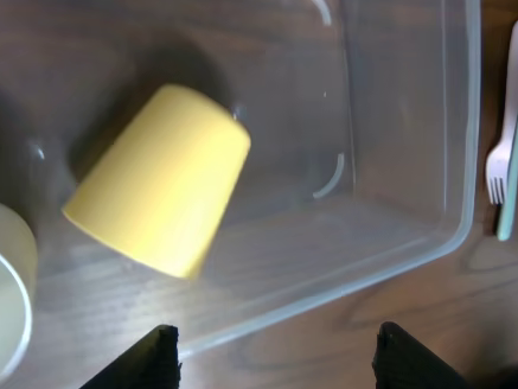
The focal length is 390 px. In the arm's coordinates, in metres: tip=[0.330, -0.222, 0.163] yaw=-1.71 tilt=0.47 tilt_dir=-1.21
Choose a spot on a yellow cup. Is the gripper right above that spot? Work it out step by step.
Yellow cup: pixel (148, 202)
Going straight down, the gripper lands at: (183, 233)
Offset right in the picture ≈ -0.014 m
Offset up in the picture ≈ 0.016 m
Picture right, in the arm's axes = (cos(yaw), sin(yaw)) = (cos(-1.71), sin(-1.71)) = (-0.139, -0.990)
Picture up, in the arm's axes = (-sin(yaw), cos(yaw)) = (0.990, -0.139)
Move = offset right × picture right + offset up × picture up = -0.014 × (-0.139, -0.990) + 0.016 × (0.990, -0.139) = (0.018, 0.012) m
New position = tip + move = (0.330, -0.222) + (0.018, 0.012) = (0.348, -0.210) m
Length of the move = √(0.018² + 0.012²) = 0.022 m
Lined up (within 0.02 m)? 0.022 ≥ 0.02, so no
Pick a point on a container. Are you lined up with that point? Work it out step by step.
Container: pixel (24, 71)
Going straight down, the gripper lands at: (183, 233)
Offset right in the picture ≈ -0.067 m
Offset up in the picture ≈ 0.076 m
Picture right, in the arm's axes = (cos(yaw), sin(yaw)) = (cos(-1.71), sin(-1.71)) = (-0.139, -0.990)
Picture up, in the arm's axes = (-sin(yaw), cos(yaw)) = (0.990, -0.139)
Move = offset right × picture right + offset up × picture up = -0.067 × (-0.139, -0.990) + 0.076 × (0.990, -0.139) = (0.085, 0.056) m
New position = tip + move = (0.330, -0.222) + (0.085, 0.056) = (0.415, -0.166) m
Length of the move = √(0.085² + 0.056²) = 0.102 m
Lined up (within 0.02 m)? 0.102 ≥ 0.02, so no
